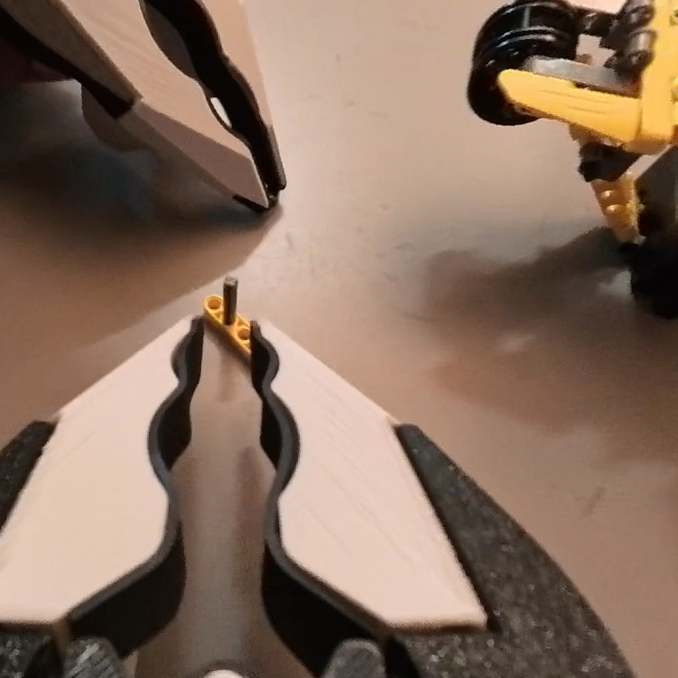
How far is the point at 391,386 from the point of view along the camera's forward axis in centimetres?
19.1

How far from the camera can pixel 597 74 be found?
0.172 m

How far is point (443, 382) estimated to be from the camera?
0.196m

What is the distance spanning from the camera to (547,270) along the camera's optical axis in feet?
0.756

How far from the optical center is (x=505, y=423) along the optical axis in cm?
19.4

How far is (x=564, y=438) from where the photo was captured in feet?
0.646

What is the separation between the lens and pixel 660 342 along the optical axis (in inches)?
8.87

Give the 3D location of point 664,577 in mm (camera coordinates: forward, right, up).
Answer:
(181, 98, -77)

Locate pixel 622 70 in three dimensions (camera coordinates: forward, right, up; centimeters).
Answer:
(17.3, 7.7, 7.5)

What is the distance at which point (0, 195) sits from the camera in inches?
7.48

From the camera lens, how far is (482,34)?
187mm

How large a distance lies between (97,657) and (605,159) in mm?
201

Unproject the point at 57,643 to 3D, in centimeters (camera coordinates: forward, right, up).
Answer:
(5.4, -3.4, -3.7)
